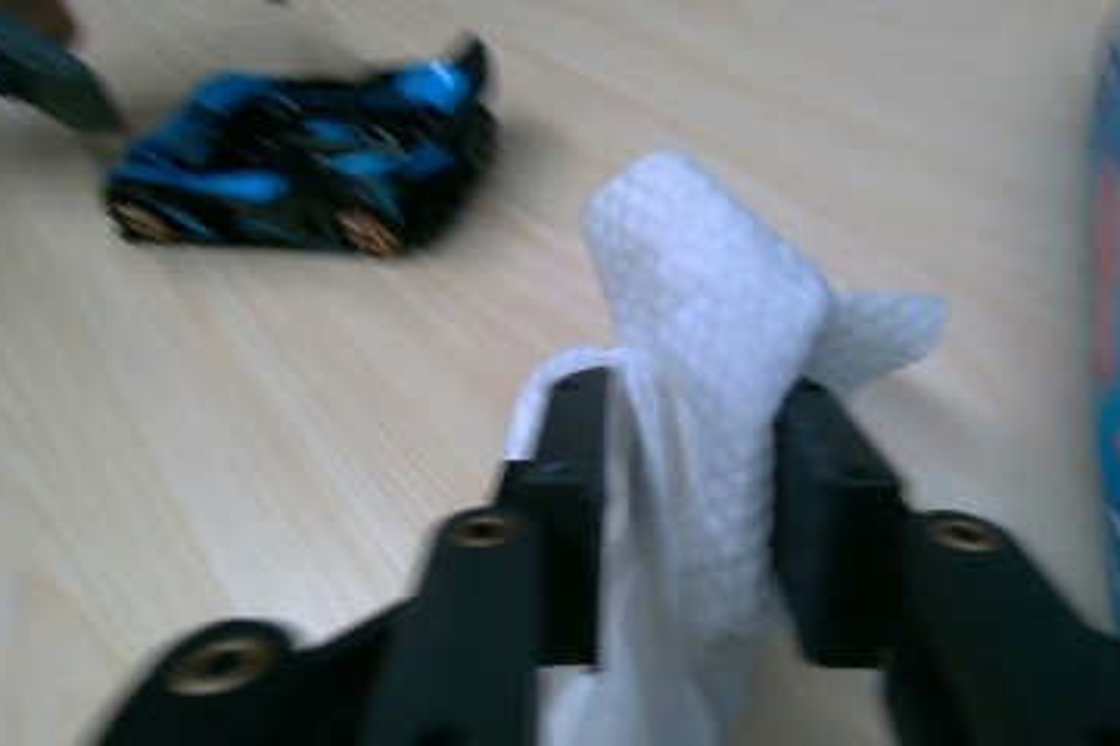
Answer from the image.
Input: In the image, should the car move up or down to reach the wipe?
A) down
B) up
Output: A)
Input: To get to the wipe, which way along the depth axis does the car move, closer to the camera or farther from it?
A) farther
B) closer
Output: B)
Input: Versus the wipe, is the car further right or further left in the image?
A) left
B) right
Output: A)
